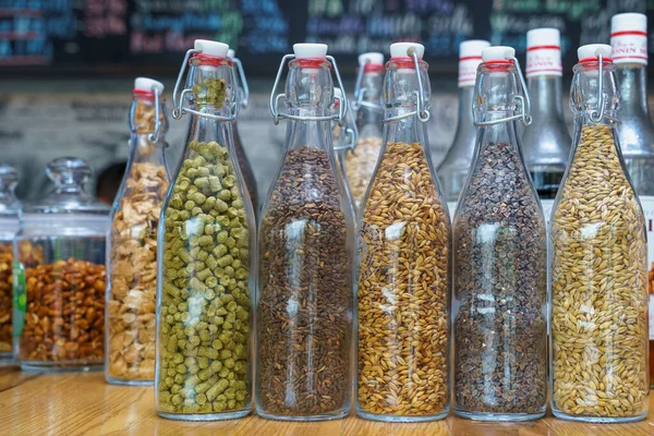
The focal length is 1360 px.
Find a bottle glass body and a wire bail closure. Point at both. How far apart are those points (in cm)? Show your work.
Bottle glass body: at (402, 270), depth ≈ 108.7 cm
Wire bail closure: at (297, 118), depth ≈ 112.7 cm
Difference across the image ≈ 15.1 cm
Depth difference = 112.7 - 108.7 = 4.0 cm
Total distance = √(difference across the image² + depth difference²) = √(15.1² + 4.0²) = 15.6 cm
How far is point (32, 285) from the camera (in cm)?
138.5
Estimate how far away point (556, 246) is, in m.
1.11
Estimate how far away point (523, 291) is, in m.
1.09
